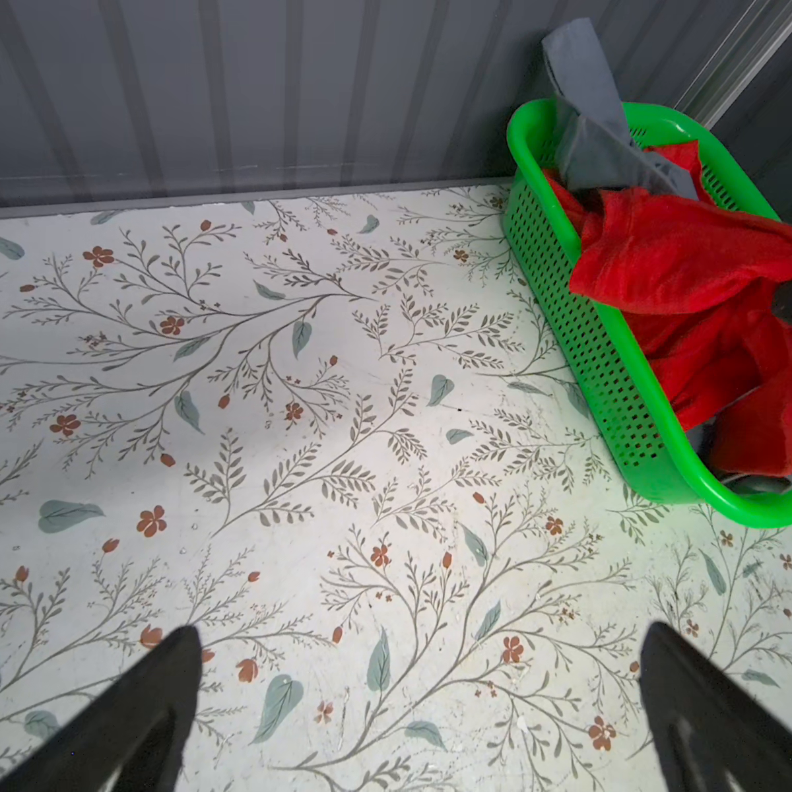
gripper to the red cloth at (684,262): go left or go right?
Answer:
right
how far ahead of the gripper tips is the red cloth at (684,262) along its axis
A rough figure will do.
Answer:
about 8 in
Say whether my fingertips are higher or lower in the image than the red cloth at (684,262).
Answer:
lower
